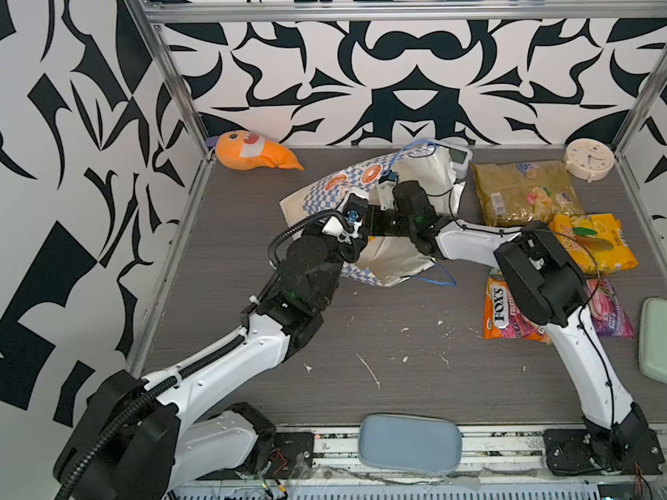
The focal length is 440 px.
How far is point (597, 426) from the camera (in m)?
0.663
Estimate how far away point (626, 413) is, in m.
0.659
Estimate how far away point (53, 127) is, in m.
0.724
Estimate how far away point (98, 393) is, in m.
0.434
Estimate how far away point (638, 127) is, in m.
1.186
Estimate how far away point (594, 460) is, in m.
0.728
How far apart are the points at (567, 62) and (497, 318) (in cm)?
64.9
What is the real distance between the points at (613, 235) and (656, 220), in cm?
23.8
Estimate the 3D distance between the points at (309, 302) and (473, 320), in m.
0.422
